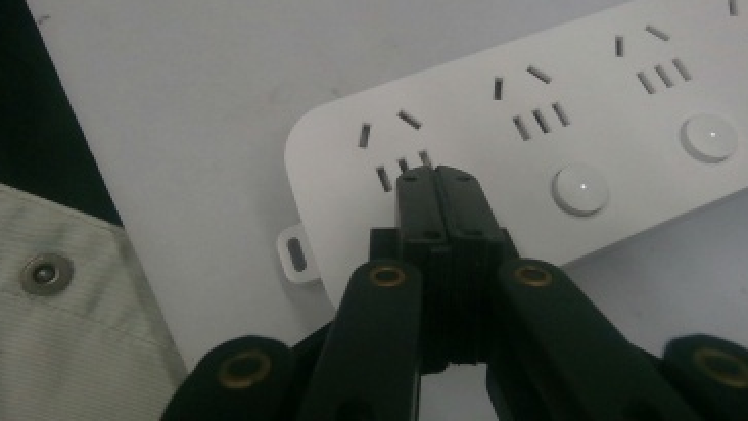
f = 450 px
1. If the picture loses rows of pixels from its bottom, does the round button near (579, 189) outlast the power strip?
no
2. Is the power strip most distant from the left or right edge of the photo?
left
